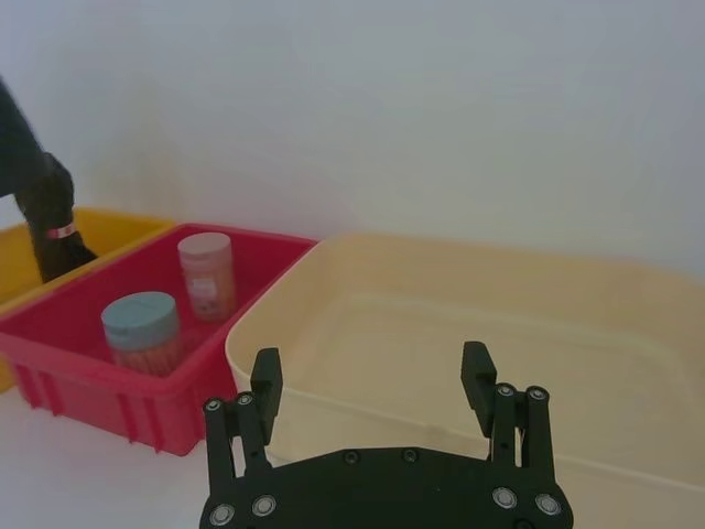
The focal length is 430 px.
I want the one farther from the camera, the surface at <509, 190> or the surface at <611, 481>. The surface at <509, 190>
How far away does the surface at <218, 209> sit from the point where this was shot? Roughly 20.2 inches
How far does the camera sit from the surface at <316, 263>? Roughly 16.8 inches
What's the camera's distance to the surface at <299, 308>? Roughly 15.6 inches
how far away is the surface at <357, 283> from the surface at <316, 263> Roughly 2.6 inches
